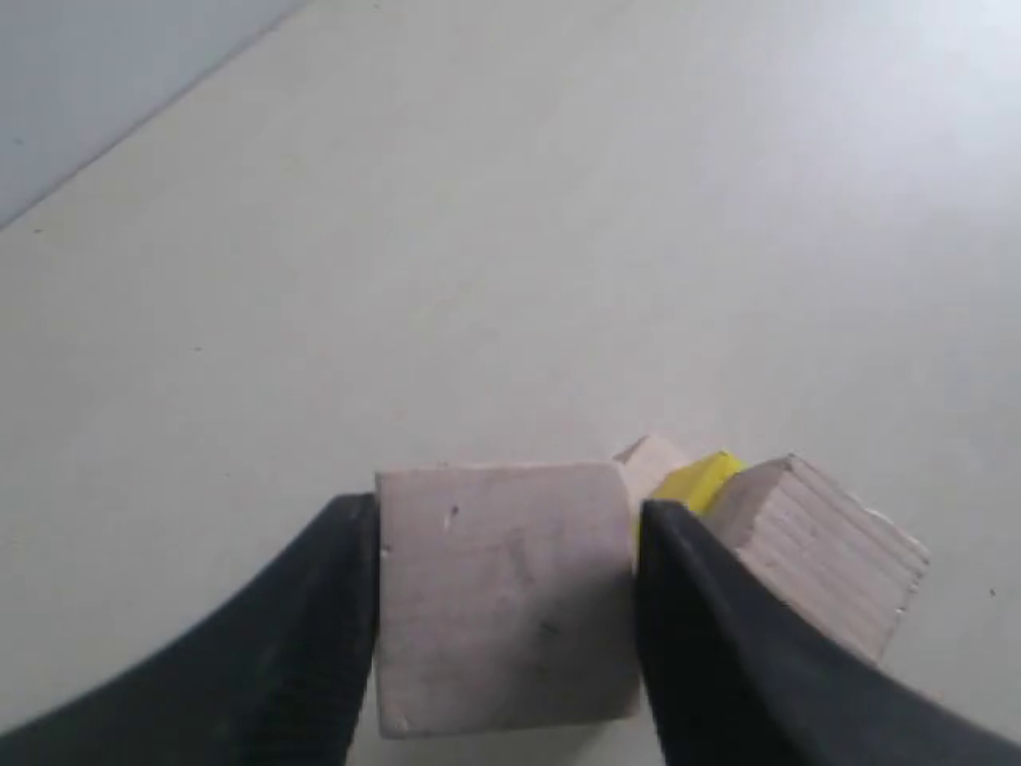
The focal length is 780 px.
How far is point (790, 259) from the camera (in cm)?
48.0
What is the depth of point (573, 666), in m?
0.07
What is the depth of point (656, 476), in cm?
34.5
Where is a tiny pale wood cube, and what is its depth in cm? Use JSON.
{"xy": [554, 642], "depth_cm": 7.8}
